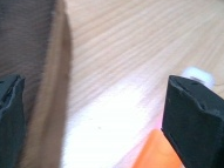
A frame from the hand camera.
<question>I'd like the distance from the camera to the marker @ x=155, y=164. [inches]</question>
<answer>About 6.1 inches.</answer>
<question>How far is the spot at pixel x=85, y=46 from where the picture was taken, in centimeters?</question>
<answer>The camera is 24.5 centimeters from the spot at pixel x=85, y=46.</answer>
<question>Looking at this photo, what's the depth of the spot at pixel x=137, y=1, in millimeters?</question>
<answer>Somewhere near 316 millimeters.</answer>
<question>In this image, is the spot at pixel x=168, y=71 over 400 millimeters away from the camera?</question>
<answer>no</answer>
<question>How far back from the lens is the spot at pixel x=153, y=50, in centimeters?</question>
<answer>25.5 centimeters.</answer>
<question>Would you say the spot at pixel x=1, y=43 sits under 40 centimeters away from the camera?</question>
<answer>yes</answer>
